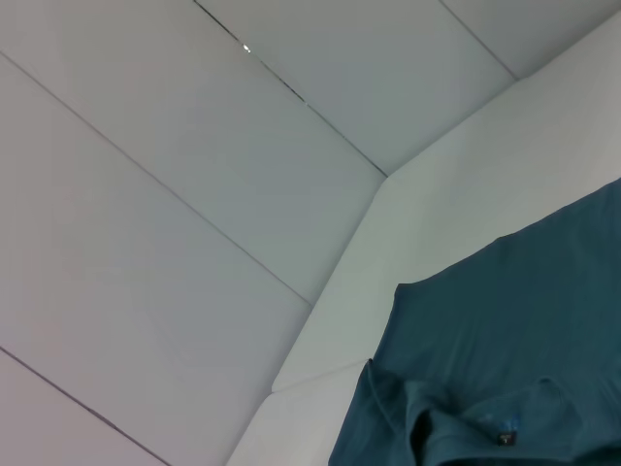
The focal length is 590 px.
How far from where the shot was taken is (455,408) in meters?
0.54

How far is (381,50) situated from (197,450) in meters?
0.78

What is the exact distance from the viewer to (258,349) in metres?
1.07

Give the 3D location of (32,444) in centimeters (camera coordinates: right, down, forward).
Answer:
(-41.0, 30.2, 85.8)

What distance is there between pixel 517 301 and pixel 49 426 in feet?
2.28

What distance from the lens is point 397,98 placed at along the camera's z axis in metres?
1.17

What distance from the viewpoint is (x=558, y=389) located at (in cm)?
45.2

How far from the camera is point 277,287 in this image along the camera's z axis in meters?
1.13

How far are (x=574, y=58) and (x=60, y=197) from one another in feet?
2.77

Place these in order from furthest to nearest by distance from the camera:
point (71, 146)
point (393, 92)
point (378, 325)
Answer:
point (393, 92)
point (71, 146)
point (378, 325)

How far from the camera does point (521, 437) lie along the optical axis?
1.475ft

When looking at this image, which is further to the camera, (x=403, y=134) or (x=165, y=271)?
(x=403, y=134)

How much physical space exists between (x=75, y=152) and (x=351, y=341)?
0.56 metres

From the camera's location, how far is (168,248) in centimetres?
103.9

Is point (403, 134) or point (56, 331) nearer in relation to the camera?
point (56, 331)

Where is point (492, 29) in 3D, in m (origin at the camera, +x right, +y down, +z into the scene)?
(0.298, -0.349, 1.005)

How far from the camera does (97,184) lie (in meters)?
1.01
